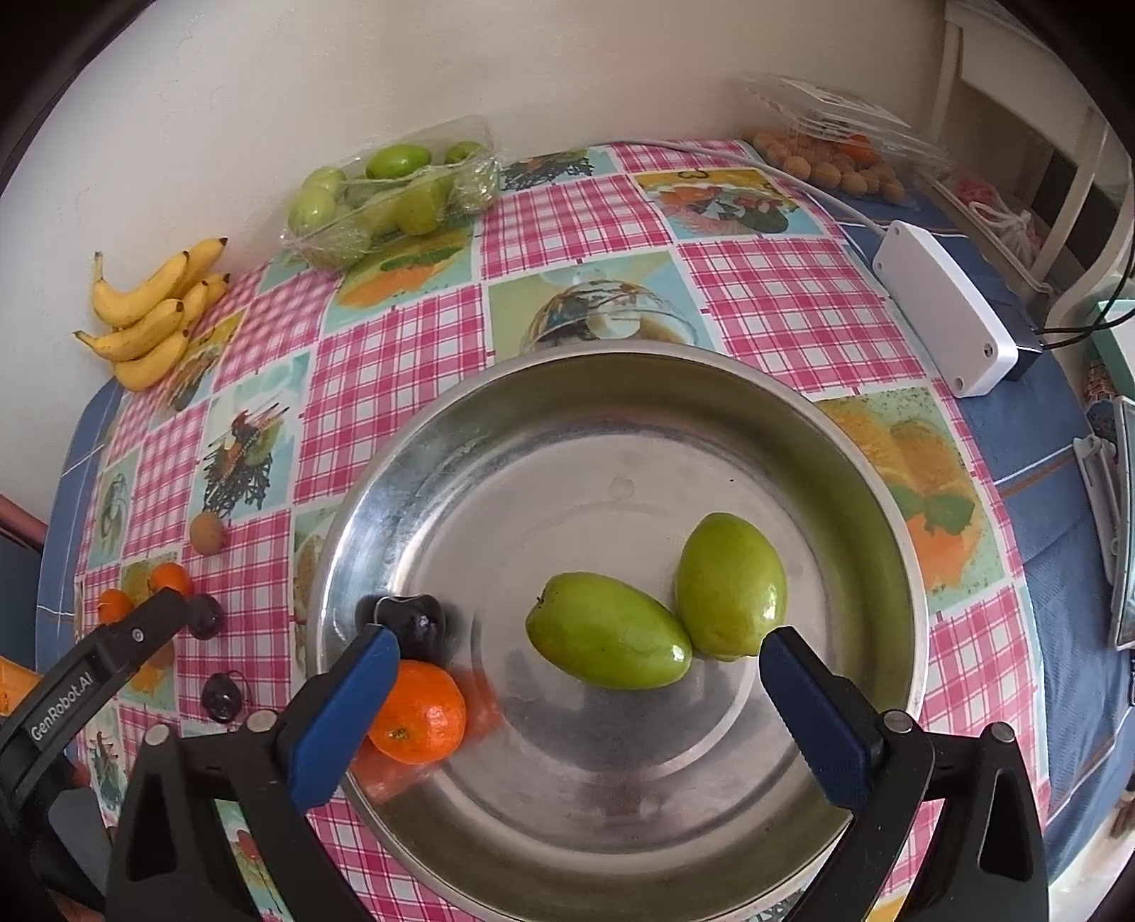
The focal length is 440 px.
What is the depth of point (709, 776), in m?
0.138
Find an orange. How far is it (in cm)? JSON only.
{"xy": [419, 725], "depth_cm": 12.9}
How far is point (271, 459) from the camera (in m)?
0.225
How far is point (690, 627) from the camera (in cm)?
13.8
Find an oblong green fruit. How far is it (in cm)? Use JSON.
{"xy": [593, 625], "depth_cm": 13.4}
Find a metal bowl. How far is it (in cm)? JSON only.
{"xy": [667, 805], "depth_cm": 13.6}
